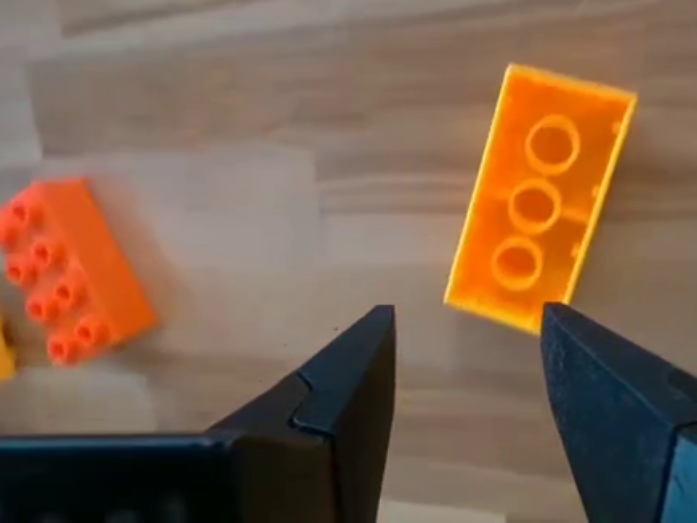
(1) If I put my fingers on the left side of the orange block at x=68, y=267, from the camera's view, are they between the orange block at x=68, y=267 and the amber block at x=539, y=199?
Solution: no
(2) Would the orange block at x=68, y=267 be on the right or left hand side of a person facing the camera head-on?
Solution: right
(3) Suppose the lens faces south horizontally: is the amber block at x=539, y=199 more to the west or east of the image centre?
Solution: west
